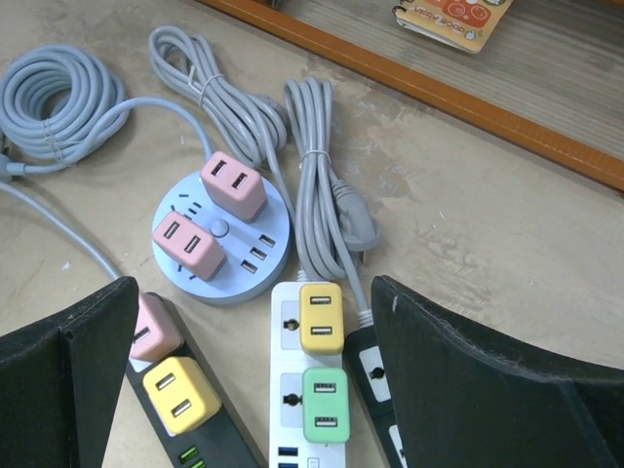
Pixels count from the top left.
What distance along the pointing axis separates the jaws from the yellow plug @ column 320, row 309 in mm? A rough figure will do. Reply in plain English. Along where the gripper points, the separation between its tips and the yellow plug @ column 320, row 309 is 44 mm.
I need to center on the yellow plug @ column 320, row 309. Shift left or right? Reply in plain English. With respect to the fingers, the yellow plug @ column 320, row 309 is located on the right.
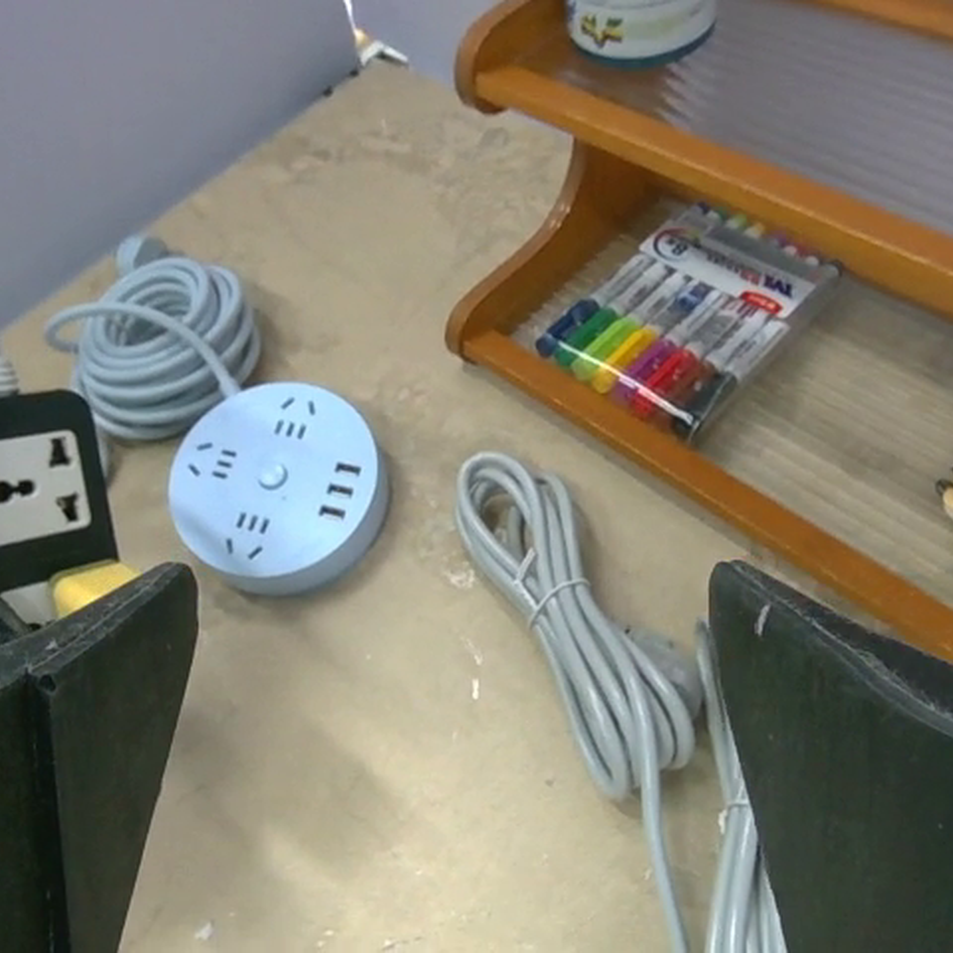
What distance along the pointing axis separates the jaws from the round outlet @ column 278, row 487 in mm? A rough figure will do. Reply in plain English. Along where the gripper points, the separation between its tips and the round outlet @ column 278, row 487 is 188 mm.
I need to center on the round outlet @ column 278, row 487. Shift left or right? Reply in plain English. With respect to the fingers, the round outlet @ column 278, row 487 is located on the left.
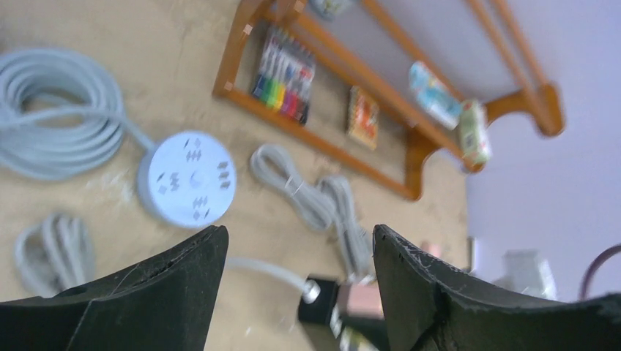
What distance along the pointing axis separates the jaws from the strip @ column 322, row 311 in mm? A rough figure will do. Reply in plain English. Along where the gripper points, the separation between its tips and the strip @ column 322, row 311 is 23 mm.
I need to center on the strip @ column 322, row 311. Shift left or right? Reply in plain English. With respect to the fingers, the strip @ column 322, row 311 is located on the right.
